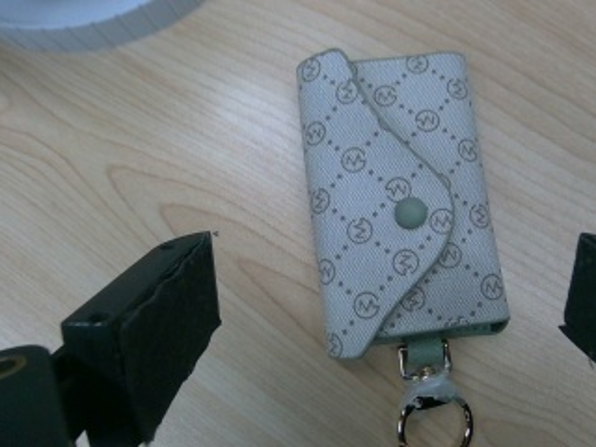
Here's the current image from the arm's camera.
the grey monogram-patterned fabric pouch_width ... 6.1 centimeters
the grey monogram-patterned fabric pouch overall length ... 10.0 centimeters
the grey monogram-patterned fabric pouch distance to camera ... 13.0 centimeters
